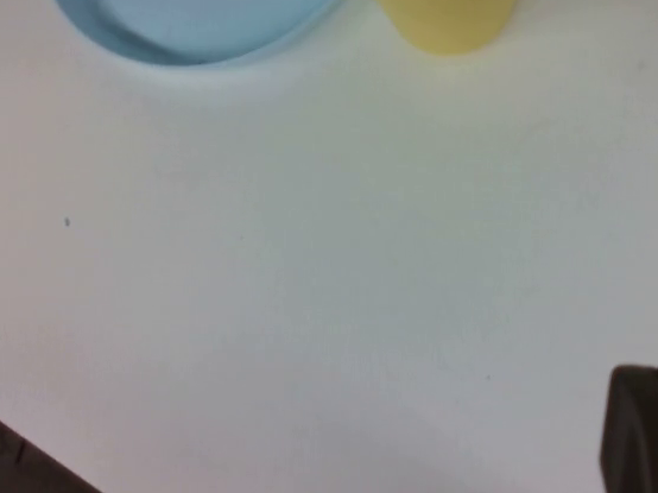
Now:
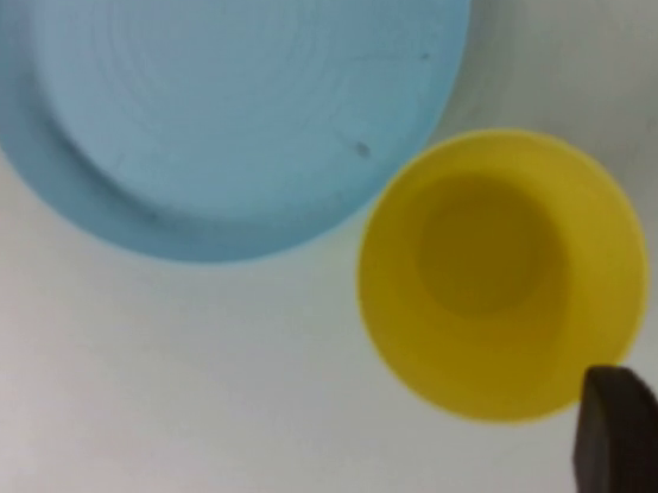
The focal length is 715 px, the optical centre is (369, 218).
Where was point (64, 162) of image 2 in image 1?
[130, 46]
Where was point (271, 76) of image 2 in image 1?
out of view
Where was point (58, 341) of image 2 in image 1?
[151, 181]
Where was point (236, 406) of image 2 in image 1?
[297, 183]
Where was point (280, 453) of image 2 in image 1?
[341, 207]
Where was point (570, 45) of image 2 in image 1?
out of view
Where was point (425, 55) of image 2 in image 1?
out of view
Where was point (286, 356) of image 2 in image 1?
[326, 131]
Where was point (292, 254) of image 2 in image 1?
[310, 55]
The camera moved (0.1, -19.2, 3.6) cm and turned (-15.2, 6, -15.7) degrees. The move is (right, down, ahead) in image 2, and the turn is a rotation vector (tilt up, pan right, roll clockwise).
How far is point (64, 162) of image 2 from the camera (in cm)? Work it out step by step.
Same point in image 1: (130, 46)
Lens distortion: small
With the camera's turn undone = (130, 46) rotated by (15.2, -6, 15.7) degrees = (102, -267)
Shift in y = -267 - 162 = -429 px
Pixels from centre = -267 - 218 = -485 px
Depth = (focal length * move down - pixels from centre * move ahead) / shift = (715 * (-19.2) - (-485) * 3.6) / (-429) = (-13728 - (-1746)) / (-429) = -11982 / (-429) = 27.9 cm
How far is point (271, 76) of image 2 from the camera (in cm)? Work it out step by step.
Same point in image 1: out of view, so can't triangulate
Estimated depth ~ 27.6 cm
